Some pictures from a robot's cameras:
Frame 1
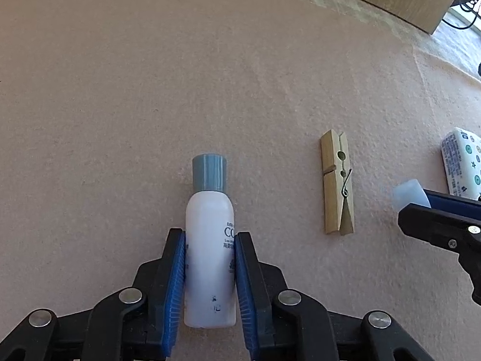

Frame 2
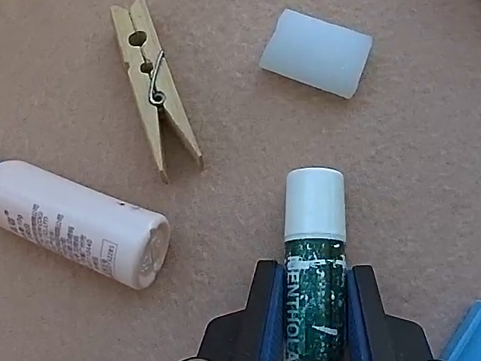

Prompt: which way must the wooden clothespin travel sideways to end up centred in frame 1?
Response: Left.

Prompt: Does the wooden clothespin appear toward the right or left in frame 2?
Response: Left.

